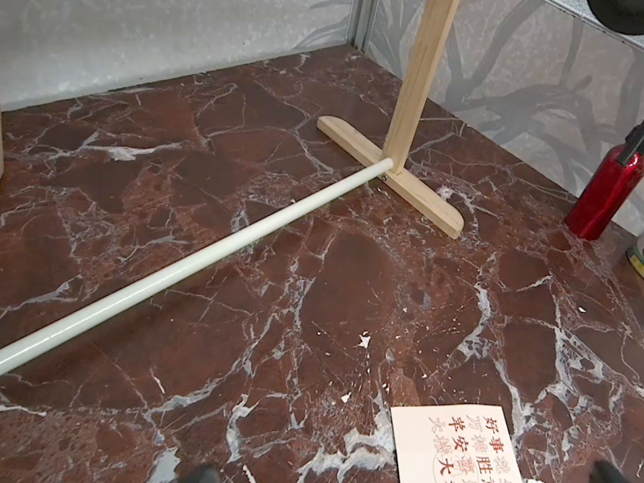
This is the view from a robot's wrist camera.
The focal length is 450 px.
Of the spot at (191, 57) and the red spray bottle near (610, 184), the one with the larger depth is the spot at (191, 57).
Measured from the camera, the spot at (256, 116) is 569 mm away.
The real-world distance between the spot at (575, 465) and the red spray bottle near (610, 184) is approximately 307 mm.
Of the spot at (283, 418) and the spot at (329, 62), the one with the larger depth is the spot at (329, 62).
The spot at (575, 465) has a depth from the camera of 326 mm.
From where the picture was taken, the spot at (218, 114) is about 556 mm away.
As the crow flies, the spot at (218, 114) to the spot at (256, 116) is 43 mm.
